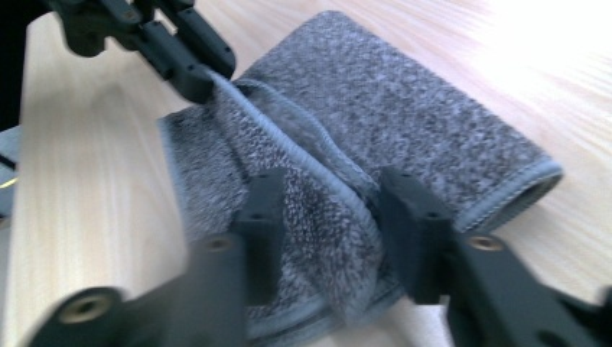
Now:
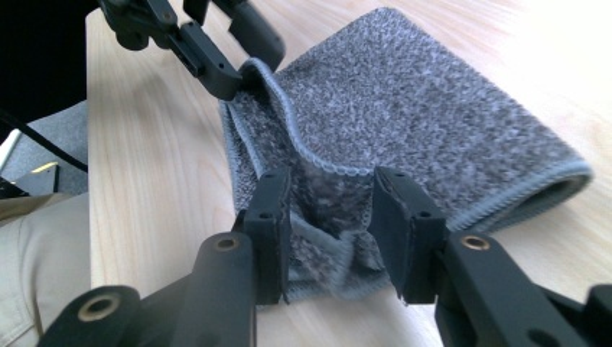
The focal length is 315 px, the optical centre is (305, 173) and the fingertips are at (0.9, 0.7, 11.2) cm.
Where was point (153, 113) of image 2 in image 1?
[90, 133]
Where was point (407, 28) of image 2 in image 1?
[353, 31]
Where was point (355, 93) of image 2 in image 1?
[308, 106]
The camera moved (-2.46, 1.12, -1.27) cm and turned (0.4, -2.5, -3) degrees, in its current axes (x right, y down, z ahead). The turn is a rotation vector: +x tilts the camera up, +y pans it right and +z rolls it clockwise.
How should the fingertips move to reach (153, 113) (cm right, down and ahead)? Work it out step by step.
Same point in image 1: (90, 133)
Lens distortion: small
Without the rotation = (90, 133) rotated by (-0.4, 2.5, 3) degrees = (112, 126)
Disparity in x = 112 - 153 = -41 px
Pixels from centre = 112 - 305 = -193 px
Depth = (focal length · move right - pixels from centre · move ahead) / disparity = (315 · (-2.46) - (-193) · (-1.27)) / (-41) = (-774.9 - 245.11) / (-41) = -1020.01 / (-41) = 24.9 cm
Right of the camera = (x - centre x) · depth / focal length = (153 - 305) · 24.9 / 315 = -12.0 cm
Down from the camera = (y - centre y) · depth / focal length = (113 - 173) · 24.9 / 315 = -4.7 cm
From the fingertips = (right, down, depth) - fingertips = (-12.0, -4.7, 24.9) - (0.9, 0.7, 11.2) = (-12.9, -5.4, 13.7) cm
Is that point where the fingertips would close? no
